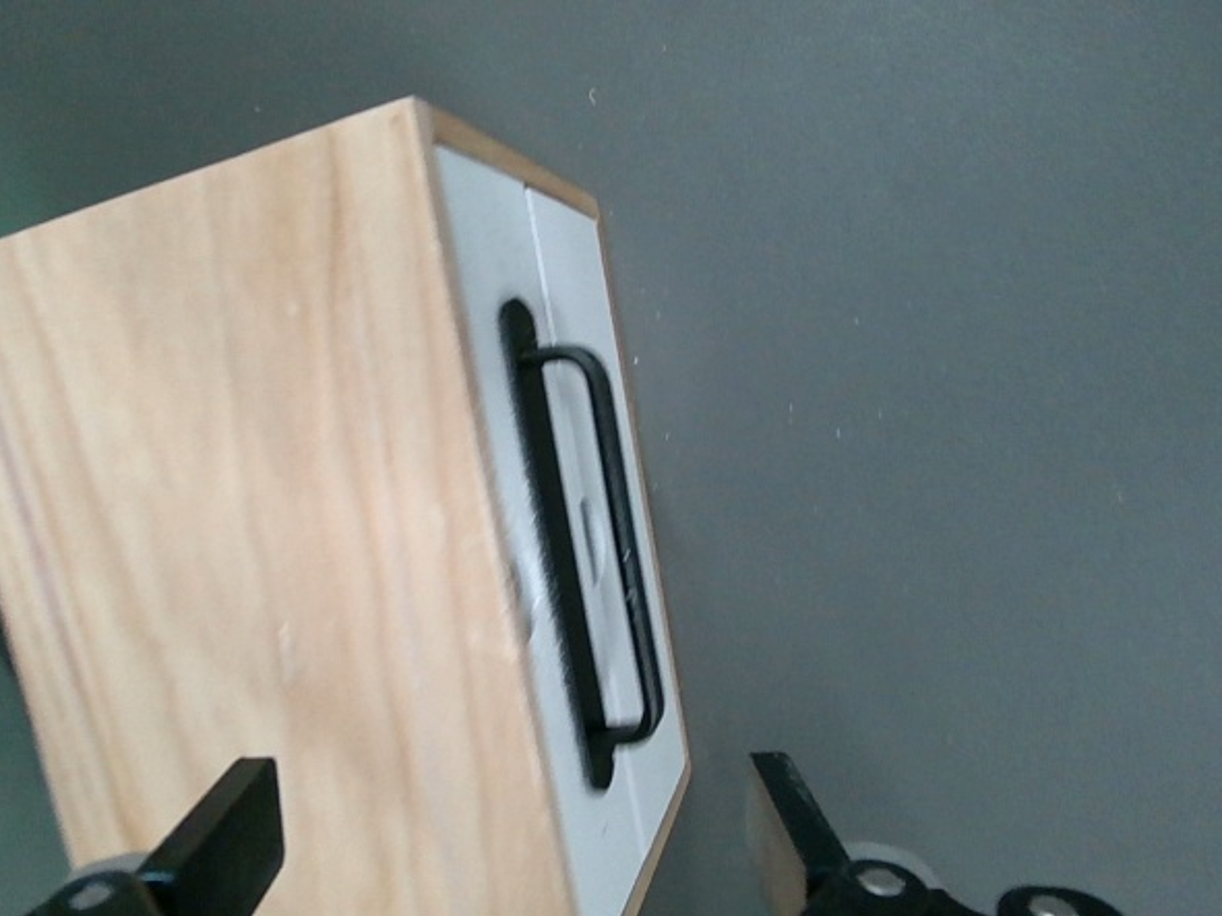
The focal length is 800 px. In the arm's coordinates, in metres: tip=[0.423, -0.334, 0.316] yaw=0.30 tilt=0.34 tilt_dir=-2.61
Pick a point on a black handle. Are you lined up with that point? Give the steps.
Black handle: pixel (604, 735)
Where the gripper would land: (728, 524)
Error right in the image ≈ -0.028 m
Error up in the image ≈ -0.059 m
Image right, in the arm's axes = (cos(yaw), sin(yaw)) = (cos(0.30), sin(0.30)) = (0.955, 0.296)
Image up, in the arm's axes = (-sin(yaw), cos(yaw)) = (-0.296, 0.955)
Move = error right × image right + error up × image up = -0.028 × (0.955, 0.296) + (-0.059) × (-0.296, 0.955) = (-0.009, -0.065) m
New position = tip + move = (0.423, -0.334) + (-0.009, -0.065) = (0.414, -0.399) m
Length of the move = √((-0.009)² + (-0.065)²) = 0.066 m
Lined up (within 0.02 m)? 0.066 ≥ 0.02, so no
